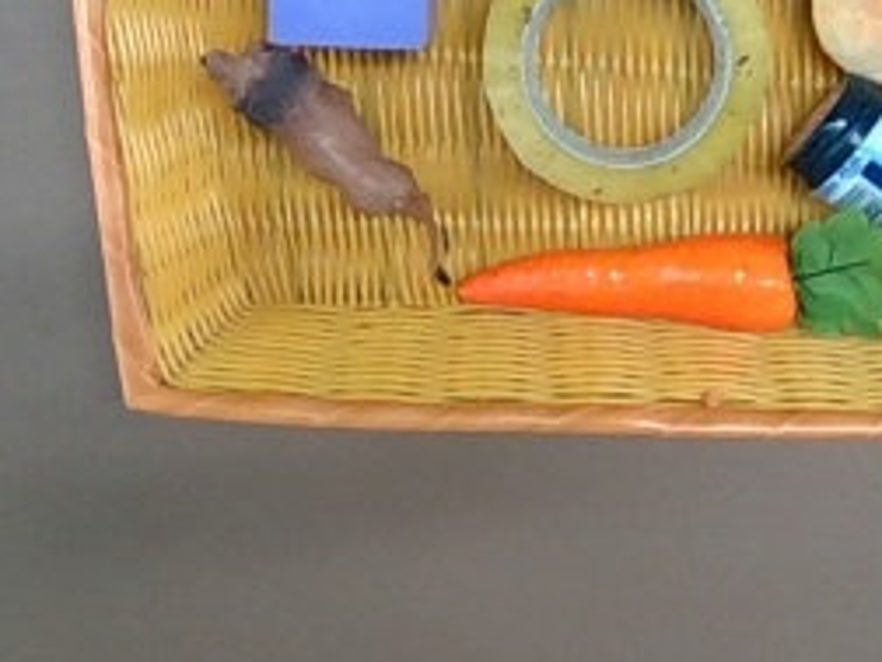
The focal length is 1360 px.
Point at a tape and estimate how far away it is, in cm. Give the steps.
Location: (519, 68)
Edge pixels: (484, 61), (771, 61)
Size in the image = 771 - 484 = 287 px
True size ~ 11.0 cm
Depth = focal length * true size / size in the image = 1360 * 11.0 / 287 = 52.1 cm
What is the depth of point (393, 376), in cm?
54.2
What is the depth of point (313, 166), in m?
0.527
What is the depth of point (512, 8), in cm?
51.8
